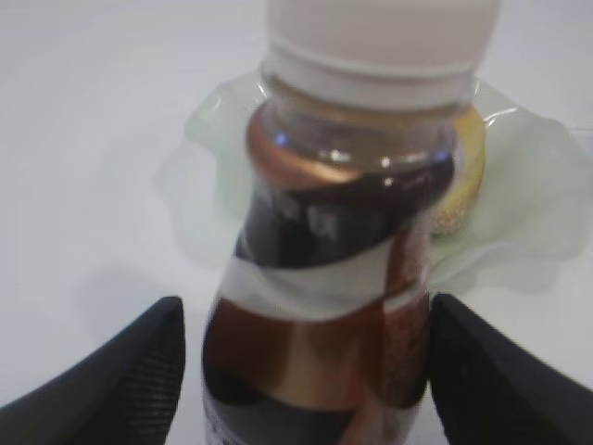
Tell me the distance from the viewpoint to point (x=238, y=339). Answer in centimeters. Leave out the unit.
9.2
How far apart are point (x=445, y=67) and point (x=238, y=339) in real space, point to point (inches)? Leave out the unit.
17.3
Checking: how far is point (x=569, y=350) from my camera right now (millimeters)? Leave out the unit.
216
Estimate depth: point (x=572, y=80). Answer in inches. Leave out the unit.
19.7
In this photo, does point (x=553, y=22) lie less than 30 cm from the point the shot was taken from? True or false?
false
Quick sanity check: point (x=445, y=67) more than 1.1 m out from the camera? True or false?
false
